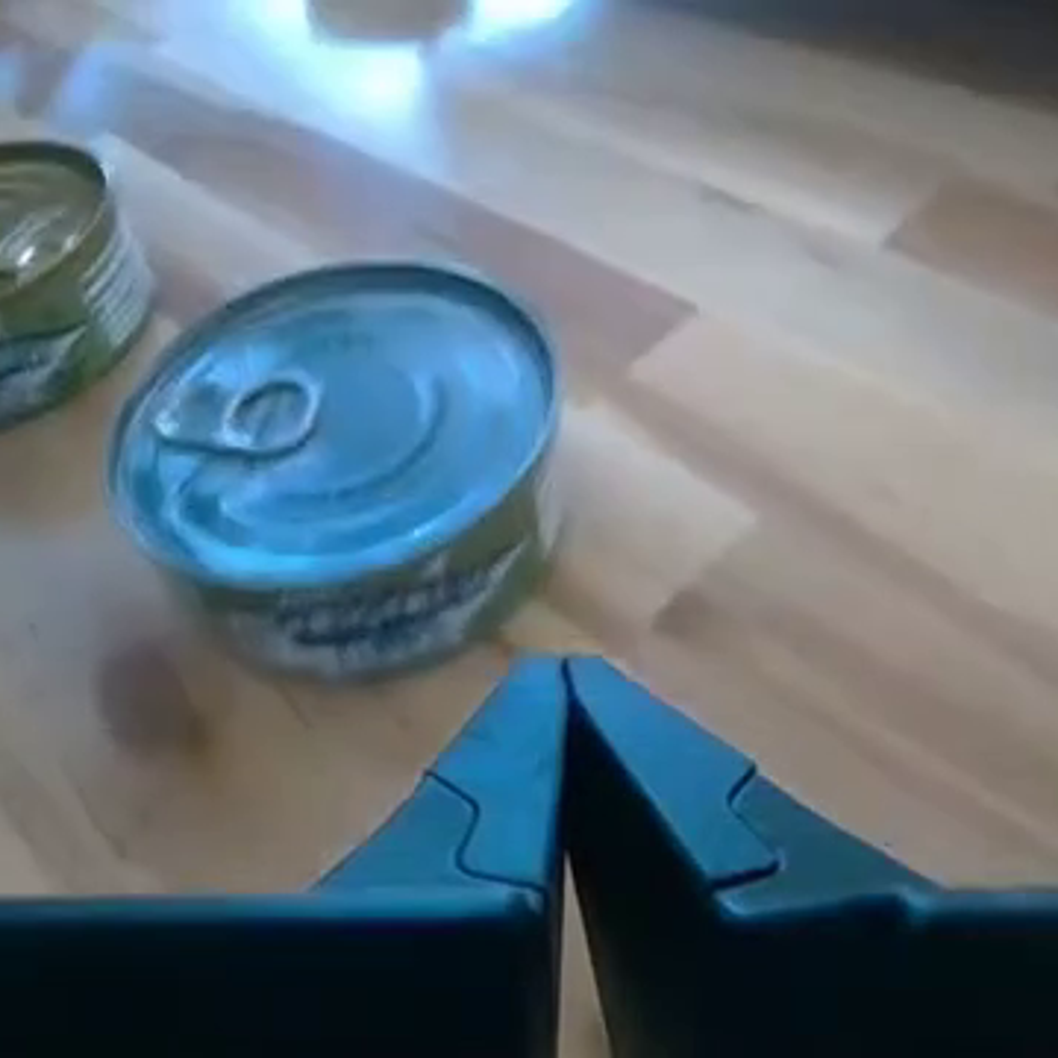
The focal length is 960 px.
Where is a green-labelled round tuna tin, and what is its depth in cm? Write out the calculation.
Position in the image: (333, 495)
Edge pixels: (109, 476), (547, 466)
Span in pixels = sqrt((547 - 109)^2 + (476 - 466)^2) = 438 px
True span ≈ 7.9 cm
Distance = focal length * true span / span in pixels = 960 * 7.9 / 438 = 17.3 cm
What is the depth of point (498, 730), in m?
0.08
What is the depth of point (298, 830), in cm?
15.9
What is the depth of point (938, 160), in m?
0.25
